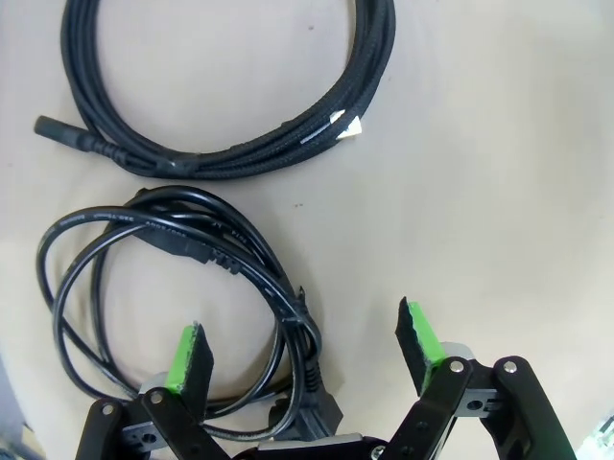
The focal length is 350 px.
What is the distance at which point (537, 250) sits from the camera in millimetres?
175

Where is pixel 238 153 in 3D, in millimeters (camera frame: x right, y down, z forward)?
(-30, -35, 145)

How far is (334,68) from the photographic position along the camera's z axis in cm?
14.5

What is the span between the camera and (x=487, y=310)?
0.186 m

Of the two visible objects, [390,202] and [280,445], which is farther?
[390,202]

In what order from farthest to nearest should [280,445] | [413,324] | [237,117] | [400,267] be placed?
[400,267], [237,117], [413,324], [280,445]

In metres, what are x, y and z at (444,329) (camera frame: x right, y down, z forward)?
(0.080, 0.055, 0.189)

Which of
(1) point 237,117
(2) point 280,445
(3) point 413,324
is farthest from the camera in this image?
(1) point 237,117

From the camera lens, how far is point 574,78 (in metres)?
0.142

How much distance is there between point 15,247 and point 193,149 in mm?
145

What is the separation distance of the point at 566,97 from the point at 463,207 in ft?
0.308

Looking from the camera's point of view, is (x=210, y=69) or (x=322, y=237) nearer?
(x=210, y=69)

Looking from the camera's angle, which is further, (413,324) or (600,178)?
(600,178)

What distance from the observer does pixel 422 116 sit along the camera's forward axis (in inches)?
5.98

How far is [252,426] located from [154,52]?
0.766ft

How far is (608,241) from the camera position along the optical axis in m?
0.175

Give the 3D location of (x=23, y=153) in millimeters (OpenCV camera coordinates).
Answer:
(-166, -48, 151)

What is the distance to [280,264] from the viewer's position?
0.570ft

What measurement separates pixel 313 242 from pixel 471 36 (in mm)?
132

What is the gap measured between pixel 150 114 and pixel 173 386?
12.3 cm

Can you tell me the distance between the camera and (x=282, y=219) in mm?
167

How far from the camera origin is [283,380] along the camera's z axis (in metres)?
0.197

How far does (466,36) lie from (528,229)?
0.110 metres
